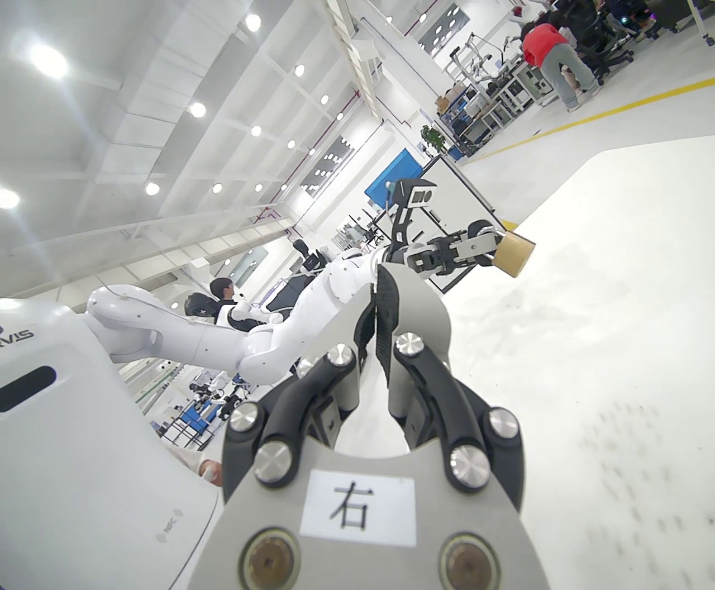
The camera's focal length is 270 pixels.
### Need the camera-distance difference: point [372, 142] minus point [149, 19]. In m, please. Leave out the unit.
4.14

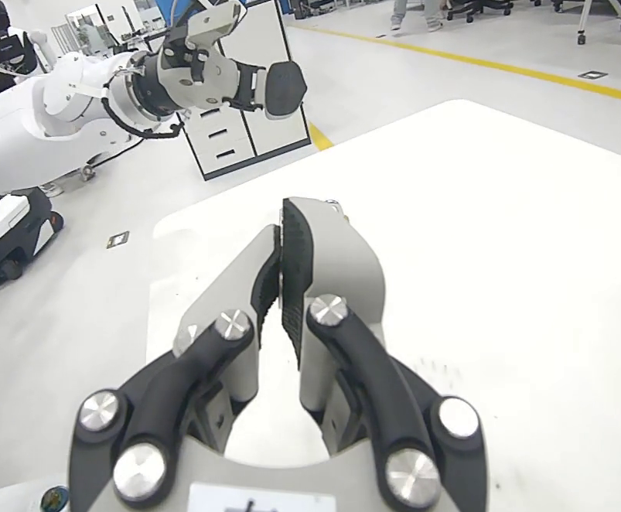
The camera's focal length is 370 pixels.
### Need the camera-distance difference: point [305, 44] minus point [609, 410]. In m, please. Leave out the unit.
4.99

